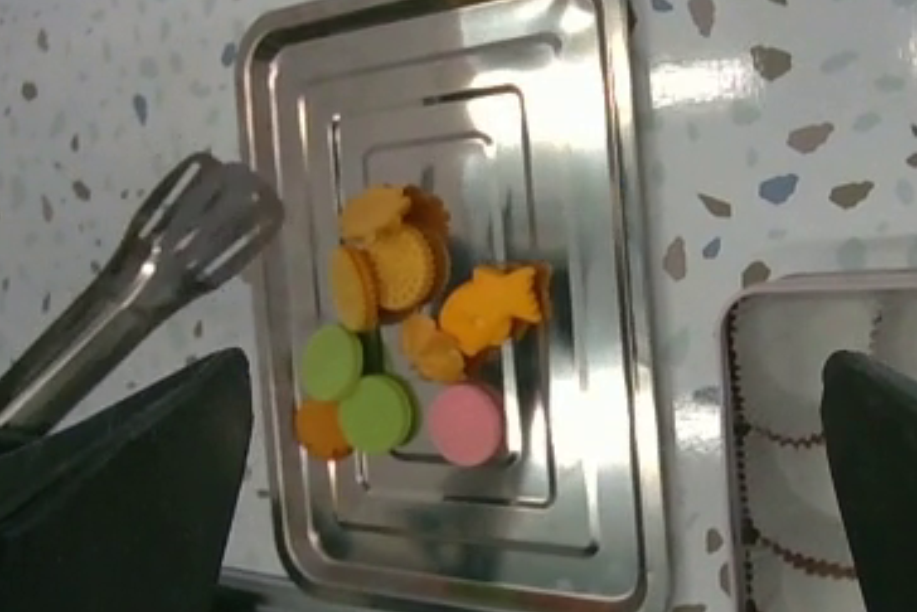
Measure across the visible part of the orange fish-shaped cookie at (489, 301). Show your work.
Actual span ≈ 3.6 cm
Opposite edges: (474, 276), (510, 336)
Span in the image = sqrt((510 - 474)^2 + (336 - 276)^2) = 70 px
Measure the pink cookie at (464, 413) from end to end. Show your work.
Actual span ≈ 4.3 cm
Opposite edges: (464, 384), (464, 464)
Span in the image = 464 - 384 = 80 px
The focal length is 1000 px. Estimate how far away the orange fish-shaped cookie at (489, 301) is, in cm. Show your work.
Depth = focal length * actual span / span in the image = 1000 * 3.6 / 70 = 51.4 cm
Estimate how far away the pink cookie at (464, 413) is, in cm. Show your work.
Depth = focal length * actual span / span in the image = 1000 * 4.3 / 80 = 53.8 cm
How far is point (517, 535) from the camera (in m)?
0.524
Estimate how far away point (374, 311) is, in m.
0.540
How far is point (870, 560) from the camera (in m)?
0.128
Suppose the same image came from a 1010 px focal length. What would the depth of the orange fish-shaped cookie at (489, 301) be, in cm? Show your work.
Depth = focal length * actual span / span in the image = 1010 * 3.6 / 70 = 51.9 cm
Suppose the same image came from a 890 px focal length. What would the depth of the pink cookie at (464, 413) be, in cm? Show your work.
Depth = focal length * actual span / span in the image = 890 * 4.3 / 80 = 47.8 cm
